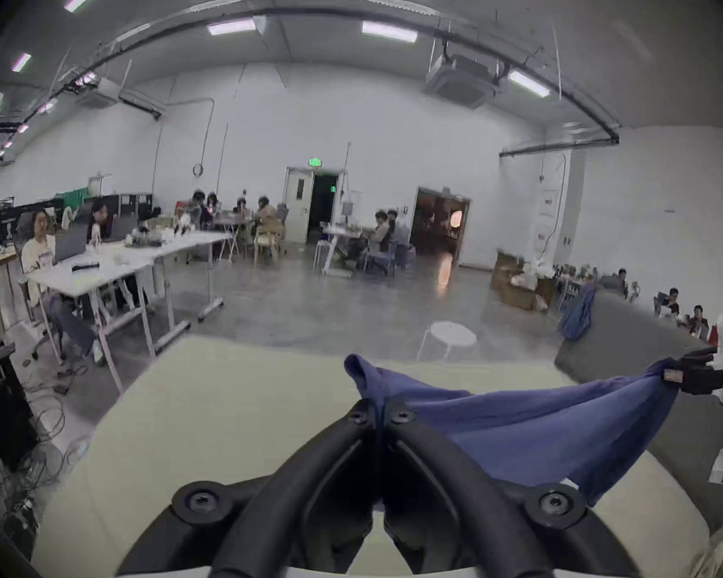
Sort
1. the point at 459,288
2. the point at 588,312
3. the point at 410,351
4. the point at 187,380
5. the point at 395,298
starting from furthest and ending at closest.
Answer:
1. the point at 459,288
2. the point at 395,298
3. the point at 410,351
4. the point at 588,312
5. the point at 187,380

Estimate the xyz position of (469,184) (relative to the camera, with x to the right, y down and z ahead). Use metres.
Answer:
(3.026, -2.977, 6.297)

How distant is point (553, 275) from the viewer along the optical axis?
375.5cm

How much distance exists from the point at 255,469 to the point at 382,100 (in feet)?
24.430

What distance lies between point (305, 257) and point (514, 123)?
290.03 inches

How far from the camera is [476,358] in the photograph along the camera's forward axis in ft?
7.139

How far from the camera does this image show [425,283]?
15.057ft

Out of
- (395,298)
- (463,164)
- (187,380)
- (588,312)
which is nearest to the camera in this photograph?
(187,380)

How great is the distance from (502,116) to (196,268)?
8.715 metres

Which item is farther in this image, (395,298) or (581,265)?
(581,265)

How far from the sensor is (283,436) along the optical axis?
607mm

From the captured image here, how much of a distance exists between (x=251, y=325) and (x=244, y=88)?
274.30 inches

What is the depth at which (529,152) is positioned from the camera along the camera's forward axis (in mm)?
4851

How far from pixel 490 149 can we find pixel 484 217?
6.968 feet

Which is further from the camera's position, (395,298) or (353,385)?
(395,298)

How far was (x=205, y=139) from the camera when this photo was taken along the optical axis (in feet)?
17.649

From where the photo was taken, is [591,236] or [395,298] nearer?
[395,298]

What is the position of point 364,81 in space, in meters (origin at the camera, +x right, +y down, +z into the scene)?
(-0.024, -5.607, 5.260)

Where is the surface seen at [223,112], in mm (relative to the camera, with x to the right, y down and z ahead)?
(-3928, -4877, 5198)

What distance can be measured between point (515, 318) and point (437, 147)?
5046 mm

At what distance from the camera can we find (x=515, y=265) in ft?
14.588

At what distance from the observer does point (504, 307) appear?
12.913ft

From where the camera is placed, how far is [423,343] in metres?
2.355
